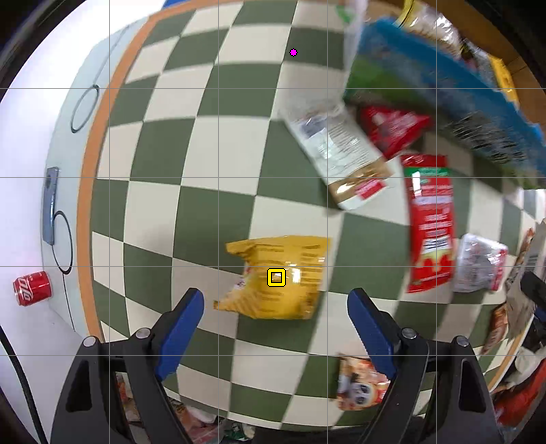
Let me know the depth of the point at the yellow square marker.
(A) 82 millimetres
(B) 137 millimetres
B
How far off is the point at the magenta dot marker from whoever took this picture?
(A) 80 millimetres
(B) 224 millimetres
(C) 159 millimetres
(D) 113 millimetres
C
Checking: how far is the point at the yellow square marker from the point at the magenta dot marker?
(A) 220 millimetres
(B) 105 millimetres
A
